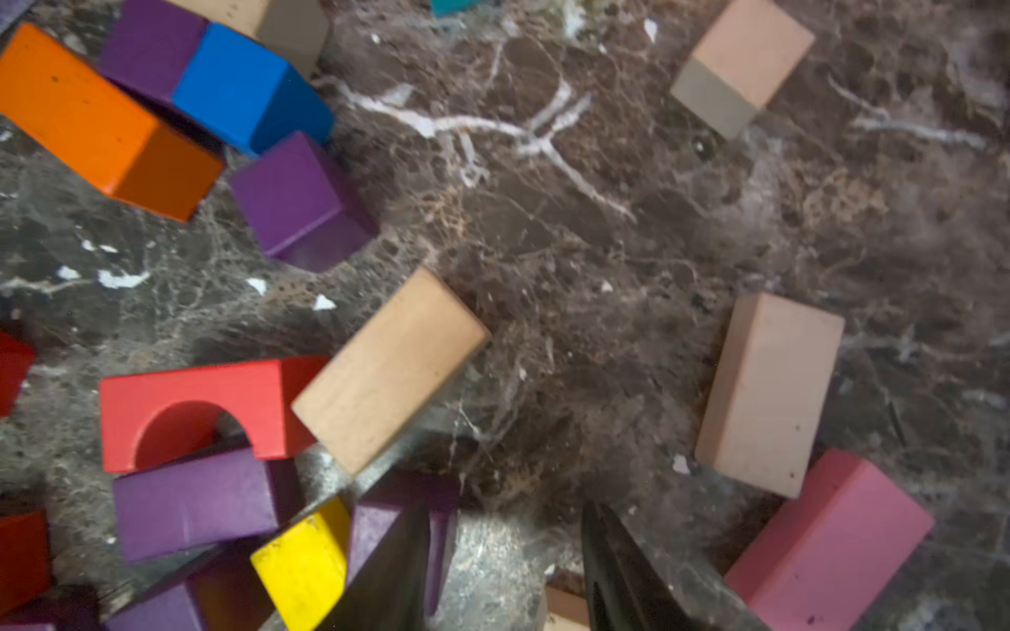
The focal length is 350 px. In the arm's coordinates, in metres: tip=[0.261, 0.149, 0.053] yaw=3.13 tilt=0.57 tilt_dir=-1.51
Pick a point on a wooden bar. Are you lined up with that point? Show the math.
Wooden bar: pixel (771, 393)
Going straight down, the gripper lands at: (506, 479)
Error right in the image ≈ 0.090 m
Error up in the image ≈ 0.032 m
Image right, in the arm's axes = (cos(yaw), sin(yaw)) = (cos(3.13), sin(3.13)) = (-1.000, 0.012)
Image up, in the arm's axes = (-sin(yaw), cos(yaw)) = (-0.012, -1.000)
Move = error right × image right + error up × image up = 0.090 × (-1.000, 0.012) + 0.032 × (-0.012, -1.000) = (-0.090, -0.031) m
Target = tip + move = (0.261, 0.149) + (-0.090, -0.031) = (0.171, 0.118) m
Distance to move = √((-0.090)² + (-0.031)²) = 0.095 m
Lined up (within 0.02 m)? 0.095 ≥ 0.02, so no
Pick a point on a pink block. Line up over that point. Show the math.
Pink block: pixel (829, 540)
Going straight down, the gripper lands at: (506, 479)
Error right in the image ≈ 0.106 m
Error up in the image ≈ -0.012 m
Image right, in the arm's axes = (cos(yaw), sin(yaw)) = (cos(3.13), sin(3.13)) = (-1.000, 0.012)
Image up, in the arm's axes = (-sin(yaw), cos(yaw)) = (-0.012, -1.000)
Move = error right × image right + error up × image up = 0.106 × (-1.000, 0.012) + (-0.012) × (-0.012, -1.000) = (-0.106, 0.013) m
Target = tip + move = (0.261, 0.149) + (-0.106, 0.013) = (0.155, 0.162) m
Distance to move = √((-0.106)² + 0.013²) = 0.107 m
Lined up before the move (within 0.02 m)? 0.107 ≥ 0.02, so no
